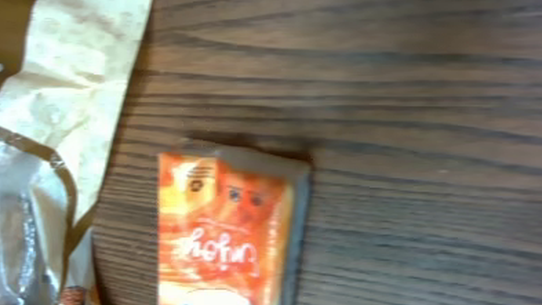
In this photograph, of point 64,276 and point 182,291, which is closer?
point 182,291

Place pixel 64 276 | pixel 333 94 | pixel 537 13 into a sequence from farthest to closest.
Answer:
pixel 64 276, pixel 333 94, pixel 537 13

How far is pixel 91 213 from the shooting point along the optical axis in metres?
0.20

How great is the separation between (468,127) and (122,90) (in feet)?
0.39

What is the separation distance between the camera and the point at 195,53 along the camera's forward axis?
0.17 meters

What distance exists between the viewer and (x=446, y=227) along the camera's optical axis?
0.16 metres

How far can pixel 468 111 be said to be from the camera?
0.477 ft

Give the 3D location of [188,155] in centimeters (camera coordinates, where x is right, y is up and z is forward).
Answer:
(-2.9, -0.1, 15.5)

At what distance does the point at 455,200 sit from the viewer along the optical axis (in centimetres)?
15.4

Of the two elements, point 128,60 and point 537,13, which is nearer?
point 537,13

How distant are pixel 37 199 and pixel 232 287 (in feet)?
0.31

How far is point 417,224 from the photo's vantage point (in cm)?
16.0

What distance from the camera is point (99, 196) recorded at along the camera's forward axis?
20.1cm

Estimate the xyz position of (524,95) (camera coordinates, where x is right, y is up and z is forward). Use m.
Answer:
(0.075, 0.016, 0.140)

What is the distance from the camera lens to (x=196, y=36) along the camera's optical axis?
0.543ft

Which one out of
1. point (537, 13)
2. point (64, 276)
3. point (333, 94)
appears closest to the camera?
point (537, 13)

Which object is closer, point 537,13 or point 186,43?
point 537,13

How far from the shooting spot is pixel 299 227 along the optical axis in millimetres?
163

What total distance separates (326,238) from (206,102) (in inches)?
2.72

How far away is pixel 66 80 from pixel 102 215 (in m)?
0.07

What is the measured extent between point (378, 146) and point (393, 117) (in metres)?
0.01

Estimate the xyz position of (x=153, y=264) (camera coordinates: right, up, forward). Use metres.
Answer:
(-0.055, -0.052, 0.203)

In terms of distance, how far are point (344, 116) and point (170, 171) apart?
0.208ft
